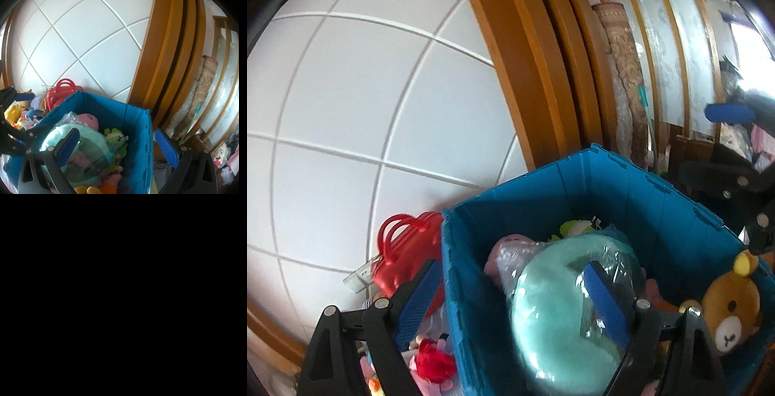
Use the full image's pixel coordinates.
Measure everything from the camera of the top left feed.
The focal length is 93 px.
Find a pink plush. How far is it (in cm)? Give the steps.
Pixel: (89, 119)
Opposite edges: (79, 114), (99, 125)
Apparent size = √((99 − 79)² + (125 − 114)²) = 23 px
Physical size ≈ 12.0 cm
Depth = focal length × physical size ÷ apparent size = 93 × 12.0 ÷ 23 = 48.5 cm
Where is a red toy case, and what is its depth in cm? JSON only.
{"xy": [62, 92], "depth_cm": 55.3}
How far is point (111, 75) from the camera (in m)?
0.691
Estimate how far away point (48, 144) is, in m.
0.189
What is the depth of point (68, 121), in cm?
27.0
